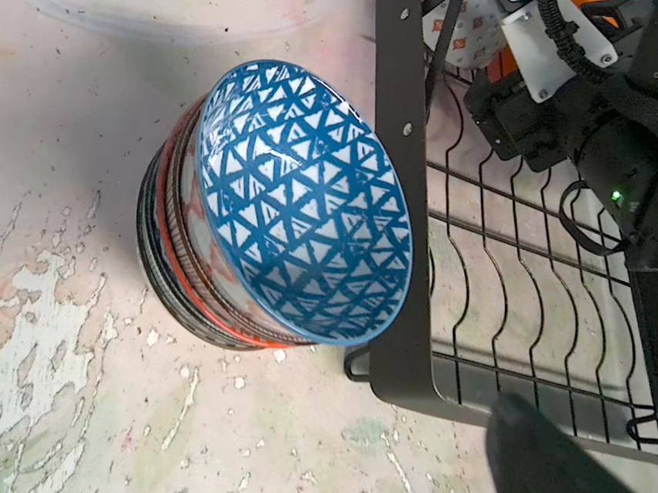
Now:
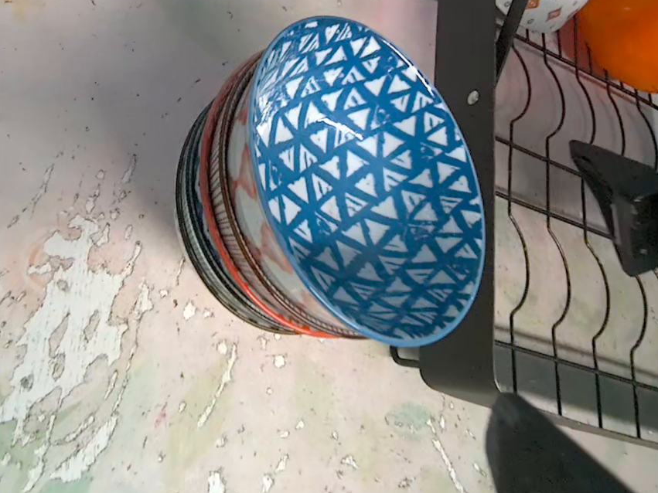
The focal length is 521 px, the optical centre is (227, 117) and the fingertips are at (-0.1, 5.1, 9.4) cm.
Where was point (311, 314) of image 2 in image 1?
[259, 323]
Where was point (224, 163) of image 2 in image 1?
[177, 191]
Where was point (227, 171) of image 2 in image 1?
[180, 197]
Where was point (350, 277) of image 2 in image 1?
[296, 292]
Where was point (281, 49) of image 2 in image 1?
[225, 89]
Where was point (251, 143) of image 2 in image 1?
[200, 171]
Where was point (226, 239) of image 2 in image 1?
[181, 259]
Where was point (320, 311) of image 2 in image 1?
[267, 319]
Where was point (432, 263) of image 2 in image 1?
[368, 275]
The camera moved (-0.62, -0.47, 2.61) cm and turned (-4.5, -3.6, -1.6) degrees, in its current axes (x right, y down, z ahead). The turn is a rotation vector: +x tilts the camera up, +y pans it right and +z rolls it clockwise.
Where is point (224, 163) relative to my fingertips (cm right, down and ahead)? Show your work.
Match in image 1: (177, 191)
Lens distortion: small
Without the rotation = (177, 191) rotated by (4.5, 3.6, 1.6) degrees = (209, 148)
Shift in x = 209 − 224 = -15 px
Pixels from centre = 209 − 227 = -18 px
Depth = (focal length × move right − pixels from centre × move ahead) ÷ shift = (521 × (-0.62) − (-18) × 2.61) ÷ (-15) = (-323.02 − (-46.98)) ÷ (-15) = -276.04 ÷ (-15) = 18.4 cm
Right of the camera = (x − centre x) × depth ÷ focal length = (224 − 227) × 18.4 ÷ 521 = -0.1 cm
Down from the camera = (y − centre y) × depth ÷ focal length = (163 − 117) × 18.4 ÷ 521 = 1.6 cm
From the fingertips = (right, down, depth) − fingertips = (-0.1, 1.6, 18.4) − (-0.1, 5.1, 9.4) = (0.0, -3.5, 9.0) cm
If I closed now, would that point be between the fingertips? no
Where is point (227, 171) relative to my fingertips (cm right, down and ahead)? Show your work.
Match in image 1: (180, 197)
Lens distortion: small, but non-square pixels can throw off triangulation
Depth ≈ 18.6 cm
Right of the camera = (x − centre x) × depth ÷ focal length = (227 − 227) × 18.6 ÷ 521 = 0.0 cm
Down from the camera = (y − centre y) × depth ÷ focal length = (171 − 117) × 18.6 ÷ 521 = 1.9 cm
From the fingertips = (right, down, depth) − fingertips = (0.0, 1.9, 18.6) − (-0.1, 5.1, 9.4) = (0.1, -3.2, 9.2) cm
If I closed now, would that point be between the fingertips? no
